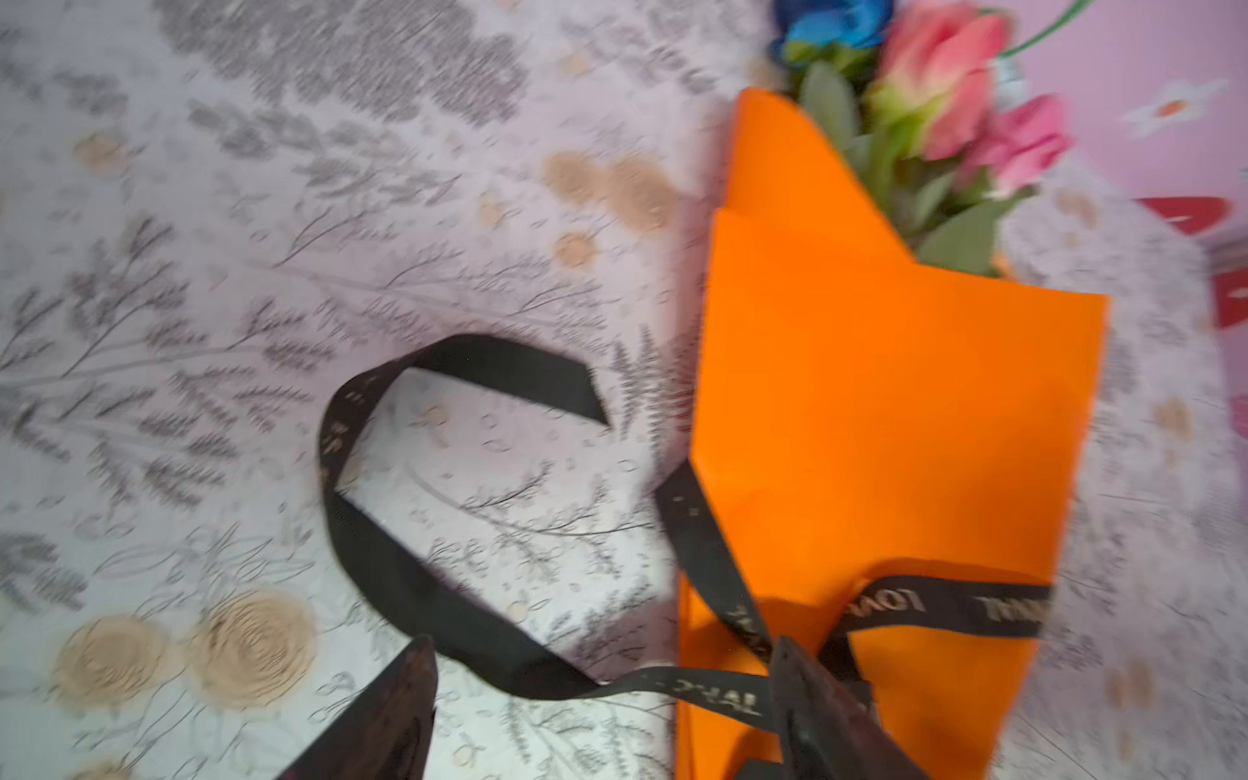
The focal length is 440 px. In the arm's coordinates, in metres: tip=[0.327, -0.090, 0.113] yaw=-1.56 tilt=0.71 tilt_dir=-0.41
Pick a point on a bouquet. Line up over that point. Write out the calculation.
Bouquet: at (890, 77)
Where the gripper would land: (519, 573)
Gap right in the image ~ 0.209 m
Gap up in the image ~ 0.266 m
Image right, in the arm's axes = (cos(yaw), sin(yaw)) = (cos(-1.56), sin(-1.56)) = (0.011, -1.000)
Image up, in the arm's axes = (-sin(yaw), cos(yaw)) = (1.000, 0.011)
Move = gap right * image right + gap up * image up = 0.209 * (0.011, -1.000) + 0.266 * (1.000, 0.011) = (0.268, -0.206) m
Target = tip + move = (0.327, -0.090) + (0.268, -0.206) = (0.595, -0.296) m
Distance to move = sqrt(0.268**2 + (-0.206)**2) = 0.338 m
Lined up before the move (within 0.02 m)? 0.338 >= 0.02, so no
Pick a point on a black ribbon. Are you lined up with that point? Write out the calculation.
Black ribbon: at (483, 640)
Where the gripper would land: (519, 573)
Gap right in the image ~ -0.015 m
Gap up in the image ~ -0.025 m
Image right, in the arm's axes = (cos(yaw), sin(yaw)) = (cos(-1.56), sin(-1.56)) = (0.011, -1.000)
Image up, in the arm's axes = (-sin(yaw), cos(yaw)) = (1.000, 0.011)
Move = gap right * image right + gap up * image up = -0.015 * (0.011, -1.000) + (-0.025) * (1.000, 0.011) = (-0.025, 0.015) m
Target = tip + move = (0.327, -0.090) + (-0.025, 0.015) = (0.302, -0.075) m
Distance to move = sqrt((-0.025)**2 + 0.015**2) = 0.029 m
Lined up (within 0.02 m)? 0.029 >= 0.02, so no
